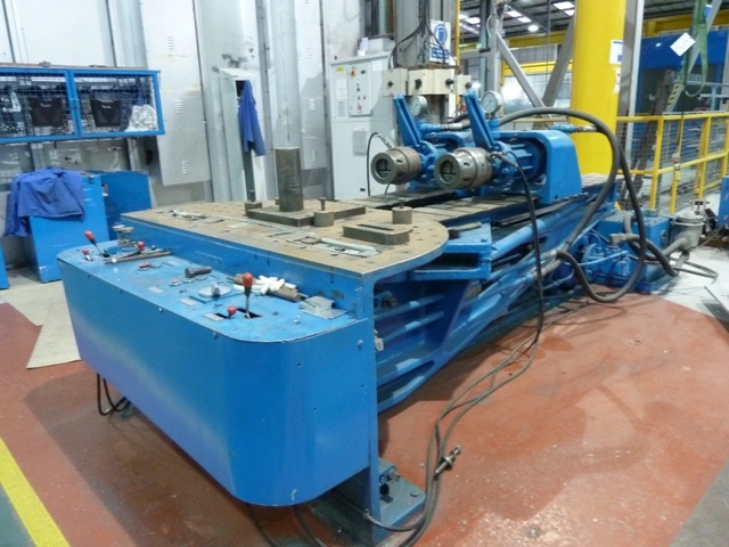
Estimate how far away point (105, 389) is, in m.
2.850
